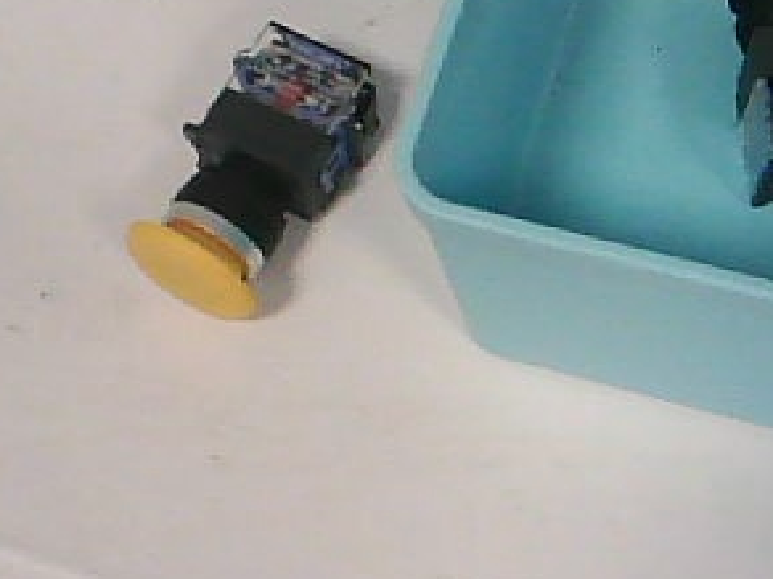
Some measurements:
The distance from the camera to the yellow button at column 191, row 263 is fourteen inches.
